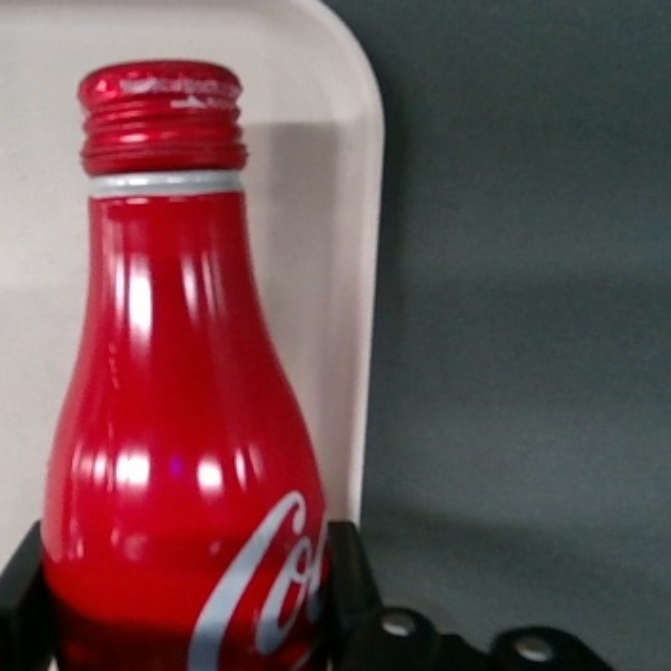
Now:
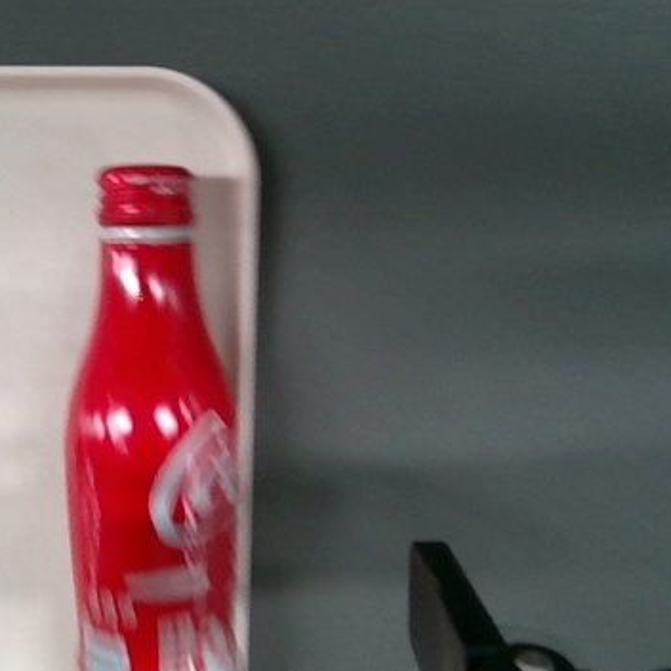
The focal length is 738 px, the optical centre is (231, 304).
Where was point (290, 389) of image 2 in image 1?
[414, 435]
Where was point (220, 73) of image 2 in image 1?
out of view
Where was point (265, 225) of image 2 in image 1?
[387, 202]
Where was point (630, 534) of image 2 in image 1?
out of view
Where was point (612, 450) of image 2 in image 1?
out of view
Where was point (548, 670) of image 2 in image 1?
on the gripper
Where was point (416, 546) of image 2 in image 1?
on the gripper
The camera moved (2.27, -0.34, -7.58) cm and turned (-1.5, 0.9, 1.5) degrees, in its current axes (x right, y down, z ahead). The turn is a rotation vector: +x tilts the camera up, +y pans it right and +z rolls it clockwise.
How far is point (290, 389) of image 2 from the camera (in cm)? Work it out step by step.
Same point in image 1: (414, 435)
Lens distortion: small
Corrected for the turn = (414, 435) rotated by (1.5, -0.9, -1.5) degrees = (404, 410)
Disparity in x = 404 - 290 = 114 px
Pixels from centre = 404 - 231 = 173 px
Depth = (focal length × move right - pixels from centre × move ahead) / disparity = (738 × 2.27 - 173 × (-7.58)) / 114 = (1675.26 - (-1311.34)) / 114 = 2986.6 / 114 = 26.2 cm
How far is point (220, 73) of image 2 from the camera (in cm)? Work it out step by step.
Same point in image 1: out of view, so can't triangulate
Depth ≈ 25.0 cm
